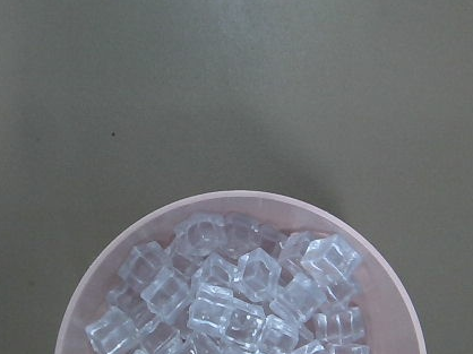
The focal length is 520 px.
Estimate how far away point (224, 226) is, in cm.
32.0
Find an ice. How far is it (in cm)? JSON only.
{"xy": [112, 334], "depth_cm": 31.3}
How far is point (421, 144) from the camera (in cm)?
38.0
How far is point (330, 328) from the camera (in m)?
0.324
